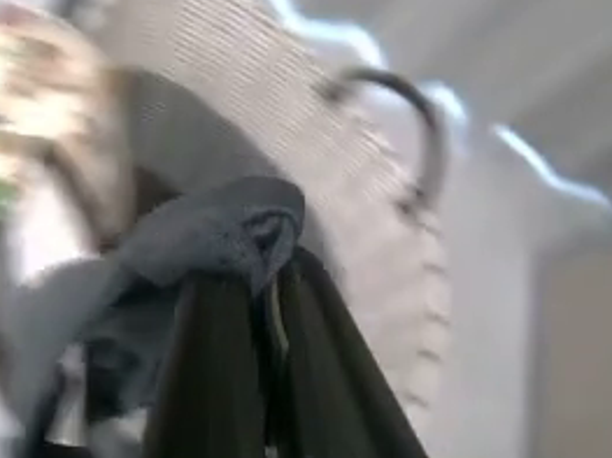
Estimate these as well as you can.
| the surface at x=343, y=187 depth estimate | 76.5 cm |
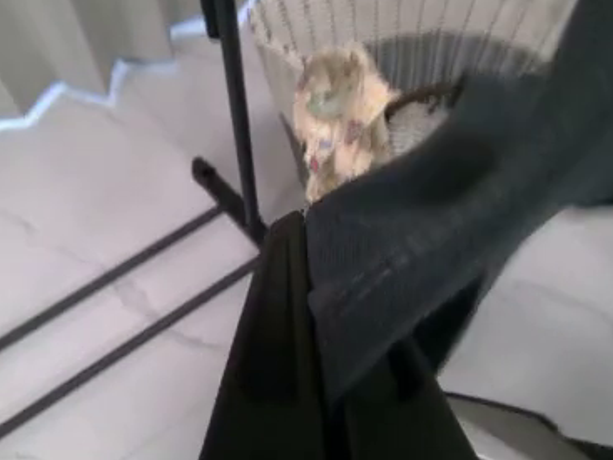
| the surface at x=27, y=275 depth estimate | 97.3 cm |
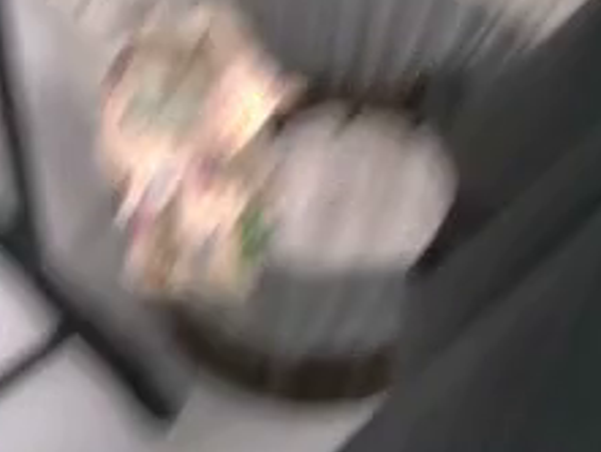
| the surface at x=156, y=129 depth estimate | 49.6 cm |
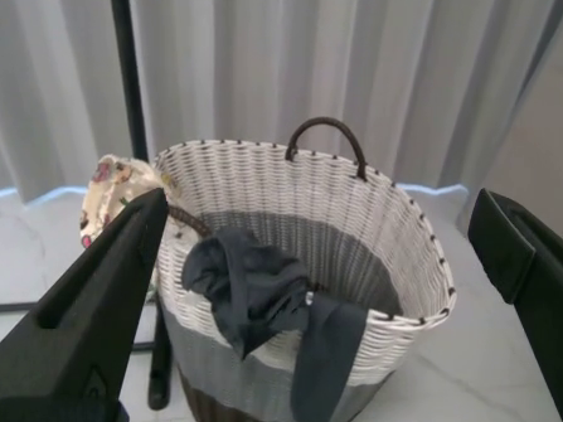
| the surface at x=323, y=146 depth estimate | 136.4 cm |
